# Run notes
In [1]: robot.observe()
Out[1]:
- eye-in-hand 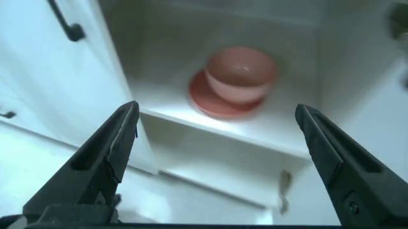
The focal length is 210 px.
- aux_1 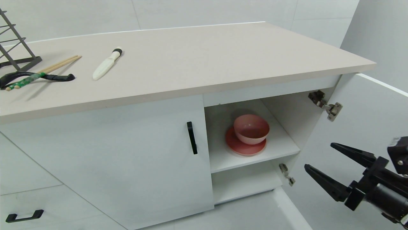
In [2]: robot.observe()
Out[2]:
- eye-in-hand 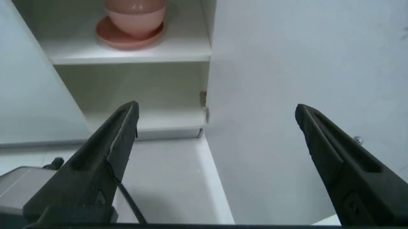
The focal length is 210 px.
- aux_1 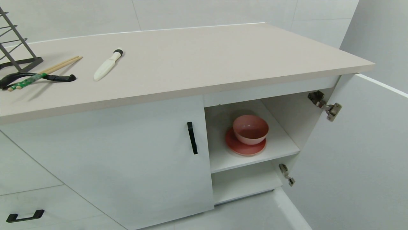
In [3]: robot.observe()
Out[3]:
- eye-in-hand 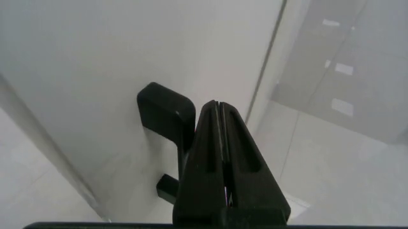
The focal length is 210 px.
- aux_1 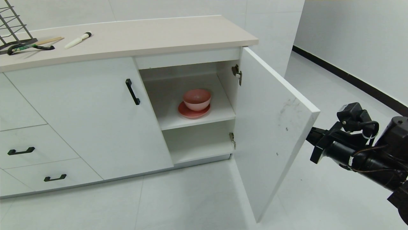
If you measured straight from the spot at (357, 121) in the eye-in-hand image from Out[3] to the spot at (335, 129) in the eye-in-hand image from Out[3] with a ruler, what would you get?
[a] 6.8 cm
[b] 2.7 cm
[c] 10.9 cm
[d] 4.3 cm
[c]
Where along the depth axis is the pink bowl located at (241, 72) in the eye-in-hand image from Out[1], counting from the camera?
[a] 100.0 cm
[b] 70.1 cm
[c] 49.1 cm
[c]
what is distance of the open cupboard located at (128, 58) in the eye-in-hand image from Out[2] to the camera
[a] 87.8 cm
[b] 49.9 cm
[b]
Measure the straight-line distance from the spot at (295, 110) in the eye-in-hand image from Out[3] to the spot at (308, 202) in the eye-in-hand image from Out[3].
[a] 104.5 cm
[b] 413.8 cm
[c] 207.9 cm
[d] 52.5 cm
[d]
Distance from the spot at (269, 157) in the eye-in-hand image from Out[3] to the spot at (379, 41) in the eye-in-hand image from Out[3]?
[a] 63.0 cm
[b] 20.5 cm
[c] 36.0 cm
[a]
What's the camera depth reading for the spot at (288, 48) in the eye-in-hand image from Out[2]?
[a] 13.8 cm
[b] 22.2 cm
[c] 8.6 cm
[b]
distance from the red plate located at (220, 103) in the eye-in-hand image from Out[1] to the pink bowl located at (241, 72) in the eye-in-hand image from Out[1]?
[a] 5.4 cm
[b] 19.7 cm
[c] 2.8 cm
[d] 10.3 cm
[d]
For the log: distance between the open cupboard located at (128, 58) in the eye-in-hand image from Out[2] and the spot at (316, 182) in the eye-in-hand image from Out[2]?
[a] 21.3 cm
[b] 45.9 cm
[b]
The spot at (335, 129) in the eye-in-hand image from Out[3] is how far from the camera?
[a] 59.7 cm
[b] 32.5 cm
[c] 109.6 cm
[c]
